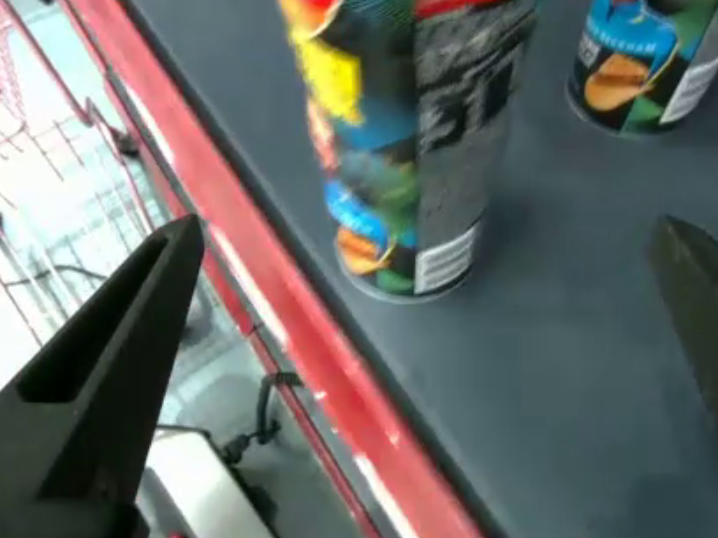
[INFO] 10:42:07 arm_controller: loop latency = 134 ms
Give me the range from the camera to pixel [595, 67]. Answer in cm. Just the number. 27.5
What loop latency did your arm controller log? The logged loop latency was 134 ms.
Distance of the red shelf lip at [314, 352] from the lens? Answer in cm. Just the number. 27.4
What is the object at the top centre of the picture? It is a tall cylindrical can with a colourful printed label and a barcode.
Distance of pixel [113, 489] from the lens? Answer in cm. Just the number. 8.5
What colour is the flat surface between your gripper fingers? It is dark grey.
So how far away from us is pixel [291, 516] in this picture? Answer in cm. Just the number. 106.6
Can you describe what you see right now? I see two colourful printed cylindrical cans on a dark surface with a red edge, my black gripper fingers on either side, and some metal wirework and a cable off to the left.
